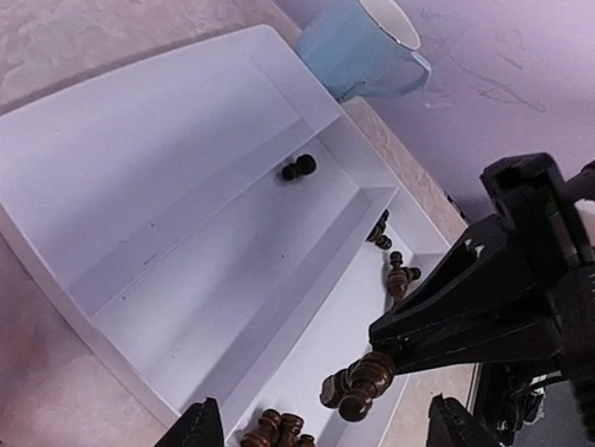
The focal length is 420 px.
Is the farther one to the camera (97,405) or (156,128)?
(156,128)

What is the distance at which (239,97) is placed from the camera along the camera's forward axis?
0.32 metres

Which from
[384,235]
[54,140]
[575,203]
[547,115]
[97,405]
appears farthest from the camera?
[547,115]

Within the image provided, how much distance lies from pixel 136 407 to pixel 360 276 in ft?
0.65

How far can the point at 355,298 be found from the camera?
12.25 inches

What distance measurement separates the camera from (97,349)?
17.3cm

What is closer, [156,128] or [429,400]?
[156,128]

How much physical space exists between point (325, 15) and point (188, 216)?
203 millimetres

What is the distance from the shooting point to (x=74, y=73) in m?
0.23

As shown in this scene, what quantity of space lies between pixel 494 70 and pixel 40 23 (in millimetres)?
473

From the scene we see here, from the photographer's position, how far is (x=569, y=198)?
13.6cm

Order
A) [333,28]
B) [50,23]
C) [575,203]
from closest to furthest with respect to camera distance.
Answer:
[575,203]
[50,23]
[333,28]

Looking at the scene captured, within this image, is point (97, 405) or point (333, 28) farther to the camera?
point (333, 28)

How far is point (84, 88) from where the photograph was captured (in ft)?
0.69

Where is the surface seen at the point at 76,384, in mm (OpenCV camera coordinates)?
(-105, 76, 169)

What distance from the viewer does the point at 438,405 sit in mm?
87

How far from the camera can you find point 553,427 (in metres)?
0.43

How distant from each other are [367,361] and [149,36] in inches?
10.97

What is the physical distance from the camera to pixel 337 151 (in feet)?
1.20

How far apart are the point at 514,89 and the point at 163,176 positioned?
1.384ft

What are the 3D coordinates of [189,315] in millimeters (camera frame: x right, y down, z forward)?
(-60, 51, 223)

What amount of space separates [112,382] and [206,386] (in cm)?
5.1

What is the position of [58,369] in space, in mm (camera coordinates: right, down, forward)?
(-113, 69, 166)
